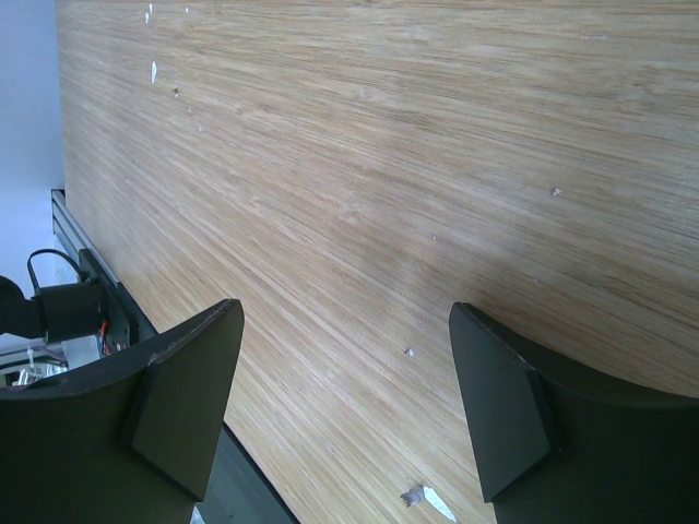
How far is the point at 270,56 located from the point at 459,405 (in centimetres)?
18.8

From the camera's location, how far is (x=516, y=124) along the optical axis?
130 mm

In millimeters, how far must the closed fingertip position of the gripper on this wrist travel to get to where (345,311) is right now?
48

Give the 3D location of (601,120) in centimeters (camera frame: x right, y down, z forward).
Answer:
(6.7, -3.8, 11.3)

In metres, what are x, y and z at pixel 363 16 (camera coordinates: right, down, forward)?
(0.005, -0.098, 0.169)

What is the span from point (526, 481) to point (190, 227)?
283mm

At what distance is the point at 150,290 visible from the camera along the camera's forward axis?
395 millimetres

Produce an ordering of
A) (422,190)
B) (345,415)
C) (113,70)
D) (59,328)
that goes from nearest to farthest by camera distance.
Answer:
(422,190) < (345,415) < (113,70) < (59,328)

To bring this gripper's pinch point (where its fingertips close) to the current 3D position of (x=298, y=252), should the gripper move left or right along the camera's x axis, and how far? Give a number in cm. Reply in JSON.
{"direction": "left", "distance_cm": 2.4}

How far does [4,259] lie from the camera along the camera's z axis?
67.7 centimetres

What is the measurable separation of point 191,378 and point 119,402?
0.105 ft

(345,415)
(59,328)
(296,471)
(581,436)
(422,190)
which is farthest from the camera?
(59,328)

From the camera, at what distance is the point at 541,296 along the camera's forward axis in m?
0.130

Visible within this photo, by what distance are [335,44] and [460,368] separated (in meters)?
0.142

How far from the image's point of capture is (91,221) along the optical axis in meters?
0.530

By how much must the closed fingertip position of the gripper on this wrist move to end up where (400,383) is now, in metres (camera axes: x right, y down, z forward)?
(0.023, 0.033, 0.028)

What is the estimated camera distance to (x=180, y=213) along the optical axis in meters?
0.322

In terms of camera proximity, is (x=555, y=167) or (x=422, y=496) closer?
(x=555, y=167)

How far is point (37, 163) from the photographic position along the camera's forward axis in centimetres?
65.3

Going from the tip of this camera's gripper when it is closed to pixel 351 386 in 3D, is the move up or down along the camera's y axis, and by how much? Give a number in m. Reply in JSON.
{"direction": "down", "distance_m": 0.041}

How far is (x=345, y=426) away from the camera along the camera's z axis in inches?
8.16

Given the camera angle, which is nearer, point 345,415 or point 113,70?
point 345,415

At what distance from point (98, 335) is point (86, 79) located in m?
0.292

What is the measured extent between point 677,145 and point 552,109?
0.033m

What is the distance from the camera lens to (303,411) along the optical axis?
233 mm

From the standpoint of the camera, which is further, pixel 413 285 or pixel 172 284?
pixel 172 284

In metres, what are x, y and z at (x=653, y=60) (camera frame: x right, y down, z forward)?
(0.074, -0.049, 0.103)
